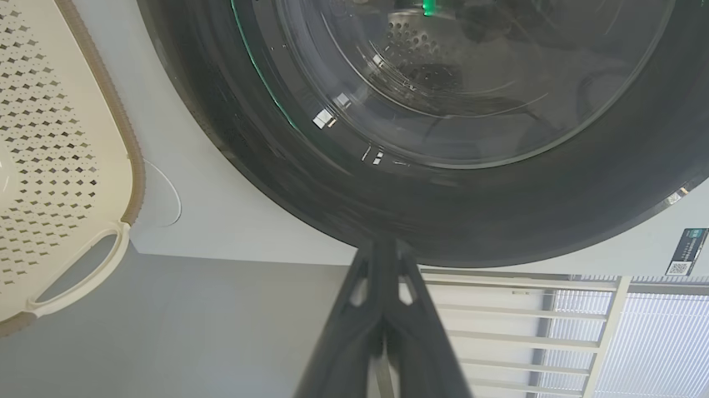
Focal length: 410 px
estimated depth of pixel (x=458, y=147) - 35.6 cm
pixel (x=207, y=69) observed depth - 32.0 cm
pixel (x=265, y=65) to pixel (x=521, y=63) straight line - 20.7 cm
camera depth of pixel (x=531, y=205) - 33.7 cm
pixel (x=458, y=147) to pixel (x=334, y=69) straight line - 12.9 cm
depth of pixel (x=265, y=65) - 33.3 cm
pixel (x=521, y=63) depth - 31.3 cm
